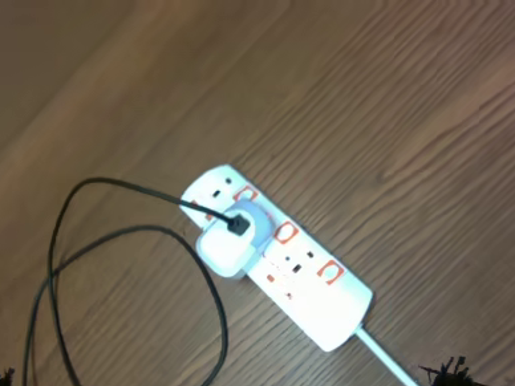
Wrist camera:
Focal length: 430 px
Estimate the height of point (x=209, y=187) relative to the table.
1.0 in
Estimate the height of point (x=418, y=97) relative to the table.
0.0 in
